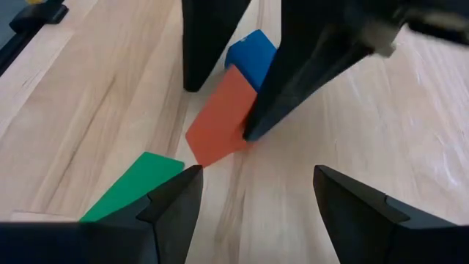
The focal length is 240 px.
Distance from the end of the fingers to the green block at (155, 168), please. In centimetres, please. 6.9
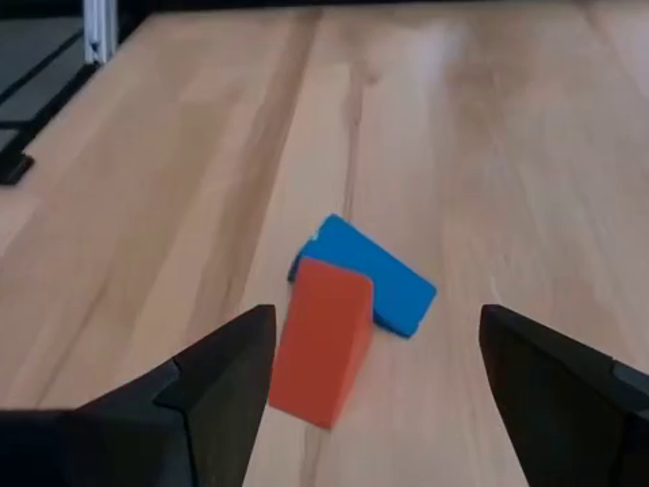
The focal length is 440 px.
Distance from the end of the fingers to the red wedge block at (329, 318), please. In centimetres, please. 5.3
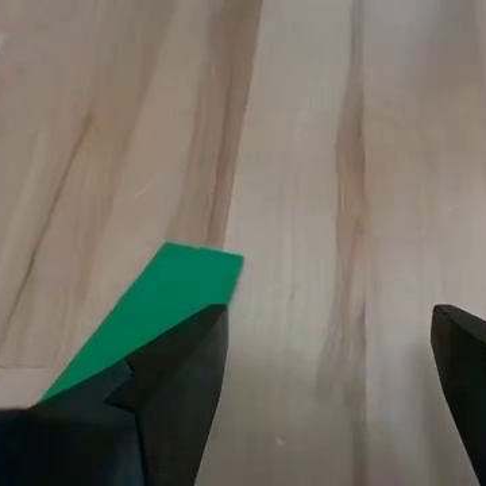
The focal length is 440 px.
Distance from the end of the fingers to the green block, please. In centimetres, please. 5.3
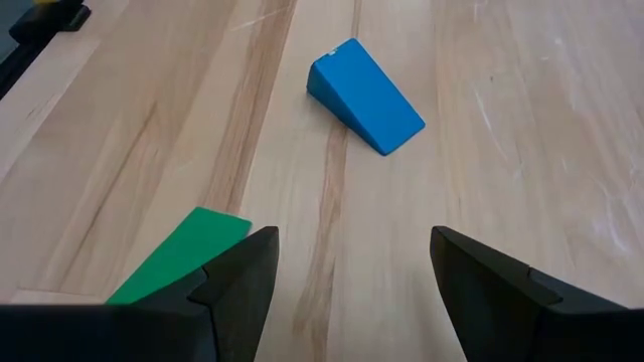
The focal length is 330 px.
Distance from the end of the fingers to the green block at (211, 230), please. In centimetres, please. 6.9
